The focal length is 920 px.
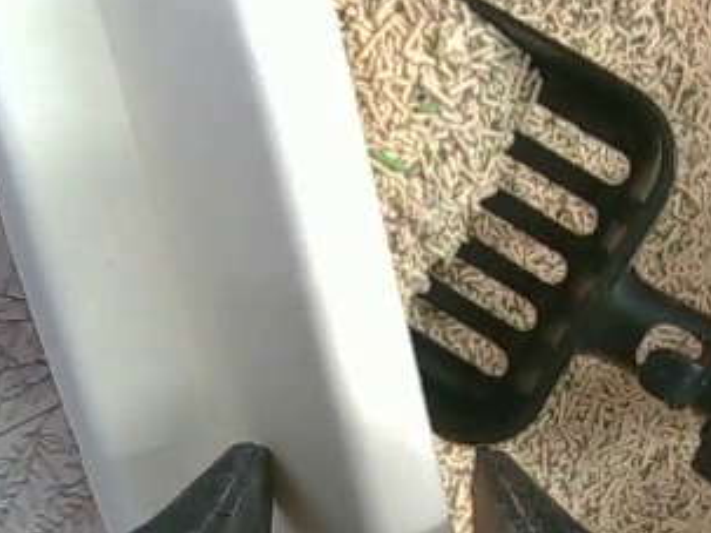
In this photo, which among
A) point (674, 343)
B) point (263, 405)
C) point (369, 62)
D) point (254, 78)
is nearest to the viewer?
point (254, 78)

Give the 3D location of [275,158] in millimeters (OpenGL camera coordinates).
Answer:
(-9, 12, -107)

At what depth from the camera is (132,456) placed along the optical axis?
0.448 feet

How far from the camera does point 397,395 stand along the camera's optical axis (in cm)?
11.1

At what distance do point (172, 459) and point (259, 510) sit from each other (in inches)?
0.83

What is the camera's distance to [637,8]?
0.973ft

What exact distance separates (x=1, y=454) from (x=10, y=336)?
0.032 metres

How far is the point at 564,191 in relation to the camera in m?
0.265

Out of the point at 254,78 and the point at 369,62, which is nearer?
the point at 254,78

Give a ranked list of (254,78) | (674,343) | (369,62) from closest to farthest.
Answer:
(254,78)
(674,343)
(369,62)

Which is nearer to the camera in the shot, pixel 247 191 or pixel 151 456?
pixel 247 191

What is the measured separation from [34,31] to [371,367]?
6.6cm

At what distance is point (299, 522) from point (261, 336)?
28mm

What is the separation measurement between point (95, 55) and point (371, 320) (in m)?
0.056

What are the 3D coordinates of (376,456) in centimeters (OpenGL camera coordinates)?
(0.3, -2.3, -11.0)

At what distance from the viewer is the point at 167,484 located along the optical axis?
0.456 feet

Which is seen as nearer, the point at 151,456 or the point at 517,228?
the point at 151,456

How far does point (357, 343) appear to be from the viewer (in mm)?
109

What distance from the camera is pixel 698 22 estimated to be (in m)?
0.309

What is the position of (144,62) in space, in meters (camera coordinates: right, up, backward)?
(-0.028, 0.027, -0.126)

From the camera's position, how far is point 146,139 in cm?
13.1

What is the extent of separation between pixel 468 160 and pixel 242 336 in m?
0.151

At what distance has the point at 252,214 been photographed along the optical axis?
0.114 metres
